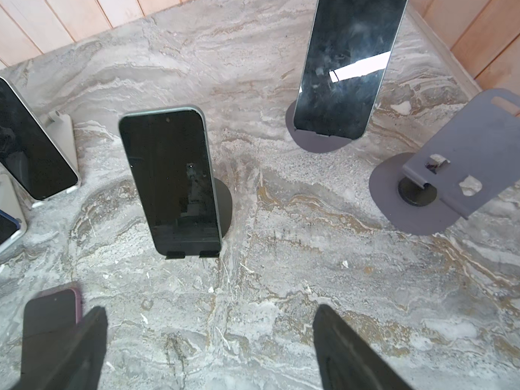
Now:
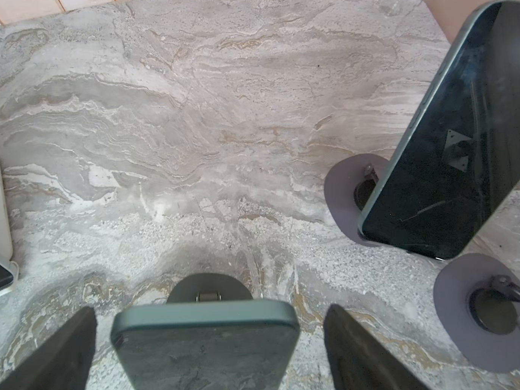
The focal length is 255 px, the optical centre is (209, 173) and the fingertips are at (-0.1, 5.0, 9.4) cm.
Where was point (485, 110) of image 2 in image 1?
[348, 22]
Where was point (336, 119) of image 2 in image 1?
[298, 70]
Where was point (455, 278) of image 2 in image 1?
[387, 171]
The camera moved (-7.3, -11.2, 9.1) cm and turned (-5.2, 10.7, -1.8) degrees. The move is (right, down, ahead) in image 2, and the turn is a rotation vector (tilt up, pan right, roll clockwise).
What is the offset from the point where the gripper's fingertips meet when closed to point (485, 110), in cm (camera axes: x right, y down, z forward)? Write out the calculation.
Match in image 1: (348, 22)
Lens distortion: small
Without the rotation = (348, 22) rotated by (5.2, -10.7, 1.8) degrees = (302, 7)
Shift in x = 302 - 485 = -183 px
Pixels from centre = 302 - 209 = 93 px
Depth = (focal length * move right - pixels from centre * move ahead) / shift = (255 * (-7.3) - 93 * 9.1) / (-183) = (-1861.5 - 846.3) / (-183) = -2707.8 / (-183) = 14.8 cm
Right of the camera ≈ 16.1 cm
Down from the camera ≈ -3.5 cm
Offset = (right, down, depth) - fingertips = (16.1, -3.5, 14.8) - (-0.1, 5.0, 9.4) = (16.2, -8.5, 5.4) cm
Is that point where the fingertips would close? no
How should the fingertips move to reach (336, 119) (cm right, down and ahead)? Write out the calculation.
Match in image 1: (298, 70)
Lens distortion: small
Without the rotation = (298, 70) rotated by (5.2, -10.7, 1.8) degrees = (253, 50)
Shift in x = 253 - 336 = -83 px
Pixels from centre = 253 - 209 = 44 px
Depth = (focal length * move right - pixels from centre * move ahead) / shift = (255 * (-7.3) - 44 * 9.1) / (-83) = (-1861.5 - 400.4) / (-83) = -2261.9 / (-83) = 27.3 cm
Right of the camera ≈ 13.8 cm
Down from the camera ≈ -5.4 cm
Offset = (right, down, depth) - fingertips = (13.8, -5.4, 27.3) - (-0.1, 5.0, 9.4) = (13.9, -10.4, 17.9) cm
Is that point where the fingertips would close? no
